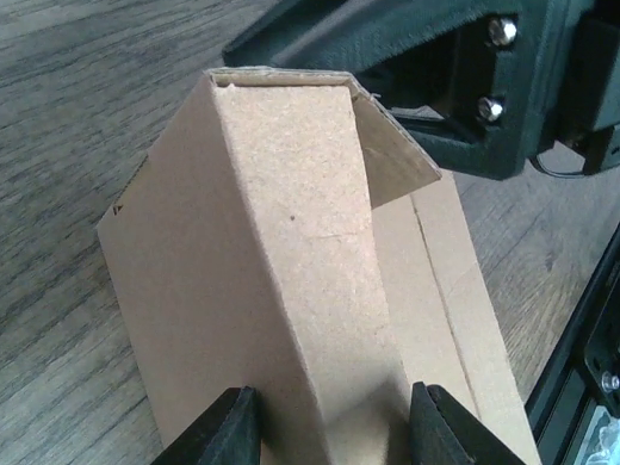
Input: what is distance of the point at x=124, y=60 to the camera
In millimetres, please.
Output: 205 mm.
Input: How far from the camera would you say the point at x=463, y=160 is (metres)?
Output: Looks like 0.135 m.
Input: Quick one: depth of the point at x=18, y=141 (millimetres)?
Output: 178 mm from the camera.
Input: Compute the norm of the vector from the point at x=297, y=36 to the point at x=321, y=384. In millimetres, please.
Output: I'd say 109 mm.
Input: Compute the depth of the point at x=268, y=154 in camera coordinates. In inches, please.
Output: Looks like 3.3 in.
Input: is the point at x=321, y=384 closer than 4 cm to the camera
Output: Nope.
